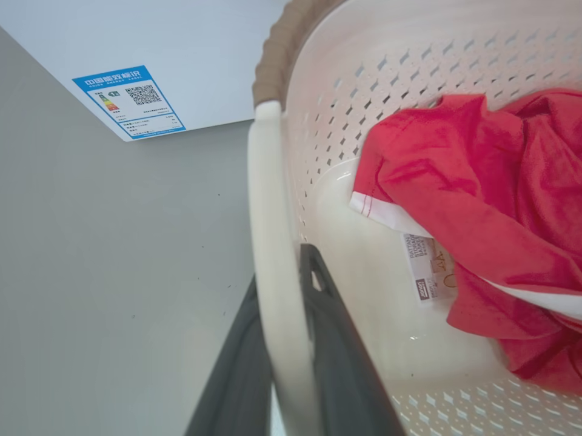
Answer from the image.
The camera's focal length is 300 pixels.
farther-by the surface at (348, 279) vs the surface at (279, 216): 149 millimeters
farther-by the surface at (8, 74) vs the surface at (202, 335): 35 millimeters
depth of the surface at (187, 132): 251 millimeters
